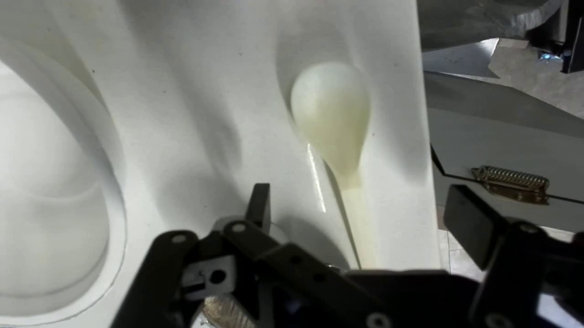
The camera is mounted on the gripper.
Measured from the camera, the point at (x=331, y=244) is 19 cm away.
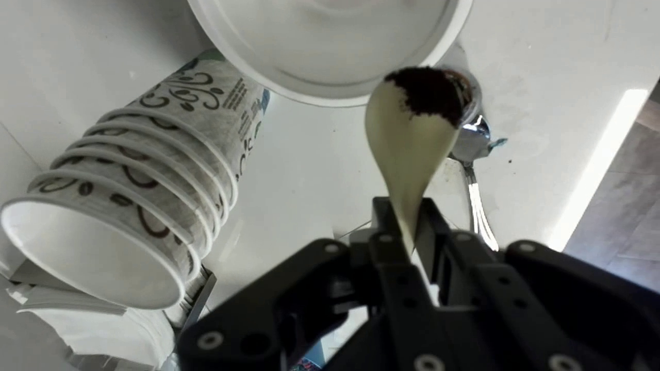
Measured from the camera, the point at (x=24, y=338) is 47 cm away.
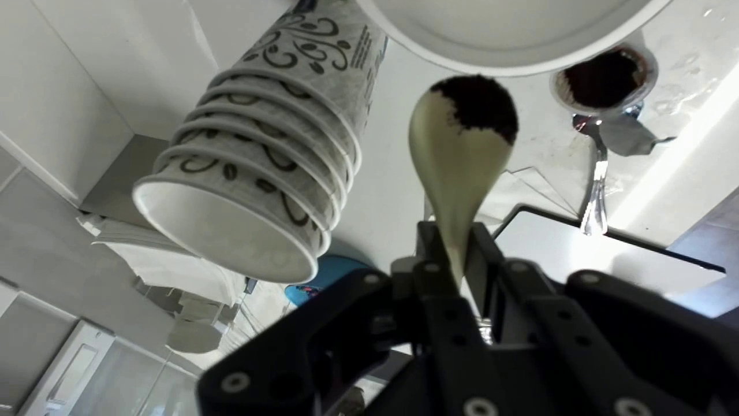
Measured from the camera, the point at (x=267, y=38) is 22 cm away.
